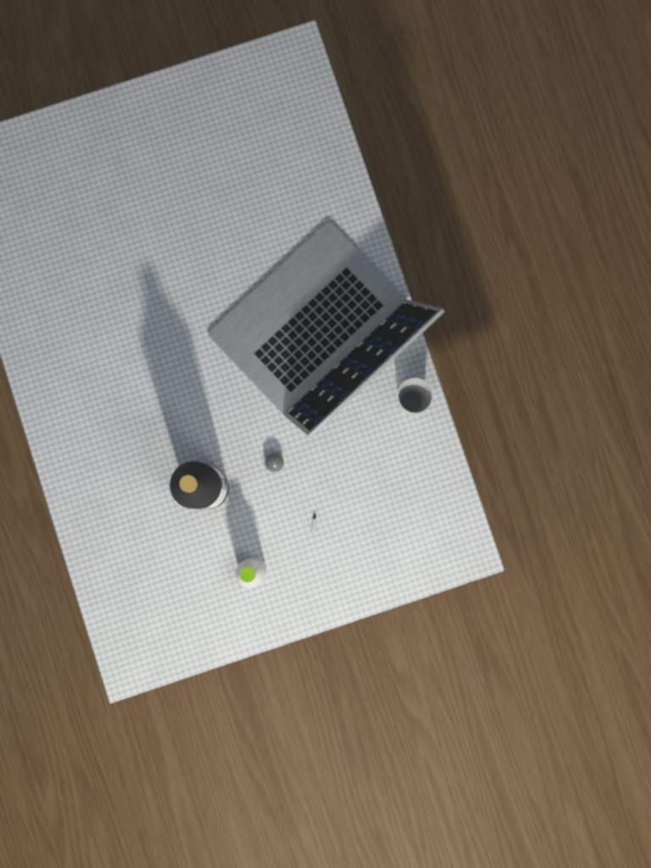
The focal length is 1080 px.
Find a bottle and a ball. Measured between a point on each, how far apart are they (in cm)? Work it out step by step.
Bottle: pixel (198, 486), depth ≈ 192.5 cm
Ball: pixel (274, 462), depth ≈ 217.3 cm
Difference across the image ≈ 12.8 cm
Depth difference = 217.3 - 192.5 = 24.8 cm
Total distance = √(difference across the image² + depth difference²) = √(12.8² + 24.8²) = 27.9 cm
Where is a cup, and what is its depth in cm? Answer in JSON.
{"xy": [414, 396], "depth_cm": 221.9}
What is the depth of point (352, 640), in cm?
285.1
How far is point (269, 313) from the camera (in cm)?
222.4
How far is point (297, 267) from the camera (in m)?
2.231
